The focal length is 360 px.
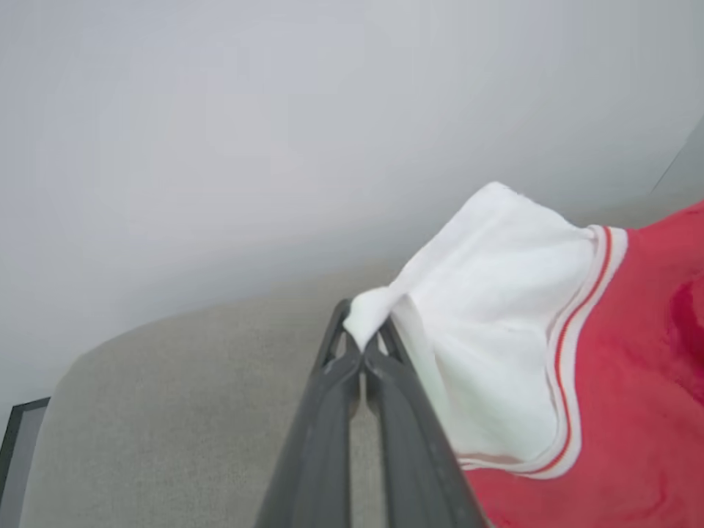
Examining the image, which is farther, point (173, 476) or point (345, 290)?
point (345, 290)

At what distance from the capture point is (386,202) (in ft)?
1.689

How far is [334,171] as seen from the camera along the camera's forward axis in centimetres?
46.0

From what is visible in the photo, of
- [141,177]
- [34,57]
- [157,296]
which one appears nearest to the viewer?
[34,57]

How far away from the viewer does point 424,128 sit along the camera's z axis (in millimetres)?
435

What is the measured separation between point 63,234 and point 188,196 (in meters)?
0.166

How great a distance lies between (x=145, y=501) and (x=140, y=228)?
0.315 metres

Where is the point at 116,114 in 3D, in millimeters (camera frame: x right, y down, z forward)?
(-239, -152, 357)

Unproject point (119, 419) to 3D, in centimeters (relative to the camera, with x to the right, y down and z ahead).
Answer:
(-22.0, 14.7, 34.4)

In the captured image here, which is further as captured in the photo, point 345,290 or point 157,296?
point 157,296

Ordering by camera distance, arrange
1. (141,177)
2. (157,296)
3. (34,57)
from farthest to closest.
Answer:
(157,296) > (141,177) > (34,57)

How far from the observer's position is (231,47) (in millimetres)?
327

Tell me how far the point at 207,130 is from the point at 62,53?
135 mm

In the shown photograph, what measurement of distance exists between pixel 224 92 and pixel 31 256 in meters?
0.345

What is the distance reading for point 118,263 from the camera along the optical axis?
501mm

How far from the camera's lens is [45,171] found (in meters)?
0.387

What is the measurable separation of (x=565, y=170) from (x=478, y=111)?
0.671 feet

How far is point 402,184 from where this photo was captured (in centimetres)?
49.6

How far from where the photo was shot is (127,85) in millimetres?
338

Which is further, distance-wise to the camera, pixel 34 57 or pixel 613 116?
pixel 613 116

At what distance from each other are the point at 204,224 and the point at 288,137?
6.76 inches

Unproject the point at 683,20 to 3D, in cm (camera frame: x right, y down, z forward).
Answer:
(39.3, -28.9, 38.3)

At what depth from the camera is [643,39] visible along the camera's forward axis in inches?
15.59
